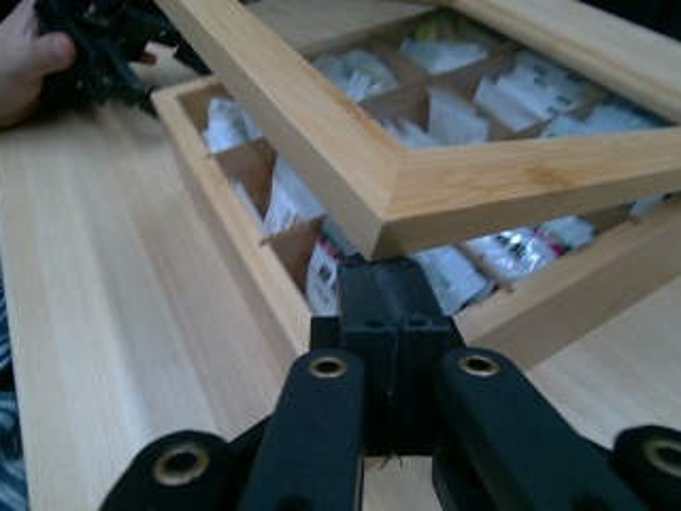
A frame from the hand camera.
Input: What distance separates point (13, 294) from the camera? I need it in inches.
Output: 10.8 inches
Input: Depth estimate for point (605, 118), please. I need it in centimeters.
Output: 24.5 centimeters
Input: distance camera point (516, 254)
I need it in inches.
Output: 7.4 inches
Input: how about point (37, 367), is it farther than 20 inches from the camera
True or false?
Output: False
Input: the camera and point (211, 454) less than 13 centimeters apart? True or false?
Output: True
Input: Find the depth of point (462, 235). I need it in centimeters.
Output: 11.6 centimeters
